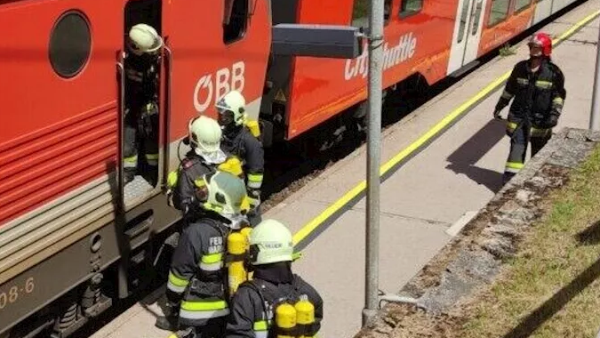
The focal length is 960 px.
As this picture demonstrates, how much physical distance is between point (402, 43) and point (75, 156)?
671 centimetres

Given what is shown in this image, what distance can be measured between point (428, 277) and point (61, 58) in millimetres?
3121

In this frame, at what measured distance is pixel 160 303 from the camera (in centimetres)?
824

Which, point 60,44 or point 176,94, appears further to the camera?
point 176,94

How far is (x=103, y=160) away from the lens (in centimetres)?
702

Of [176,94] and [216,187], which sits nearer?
[216,187]

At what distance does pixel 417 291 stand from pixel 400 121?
7225 mm

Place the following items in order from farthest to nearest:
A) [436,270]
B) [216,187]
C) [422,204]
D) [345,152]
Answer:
1. [345,152]
2. [422,204]
3. [436,270]
4. [216,187]

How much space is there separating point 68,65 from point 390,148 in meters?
6.87

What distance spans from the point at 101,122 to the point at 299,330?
8.06ft

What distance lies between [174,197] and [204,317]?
147cm

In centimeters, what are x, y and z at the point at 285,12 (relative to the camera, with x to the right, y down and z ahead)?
(-15, -163, 1006)

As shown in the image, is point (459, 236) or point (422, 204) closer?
point (459, 236)

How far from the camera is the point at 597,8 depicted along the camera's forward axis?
77.7ft

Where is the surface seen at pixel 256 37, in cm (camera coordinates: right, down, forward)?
(-42, -125, 919)

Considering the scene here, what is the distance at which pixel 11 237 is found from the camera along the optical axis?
6101 millimetres

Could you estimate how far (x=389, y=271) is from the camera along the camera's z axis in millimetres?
8972

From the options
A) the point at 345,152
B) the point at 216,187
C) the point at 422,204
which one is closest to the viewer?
the point at 216,187

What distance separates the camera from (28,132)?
20.0 ft

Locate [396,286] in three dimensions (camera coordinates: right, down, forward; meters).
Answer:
(0.85, 1.04, 8.65)

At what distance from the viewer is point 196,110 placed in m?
8.24

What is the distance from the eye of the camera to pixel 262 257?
535cm

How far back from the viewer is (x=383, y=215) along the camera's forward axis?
10.4 m
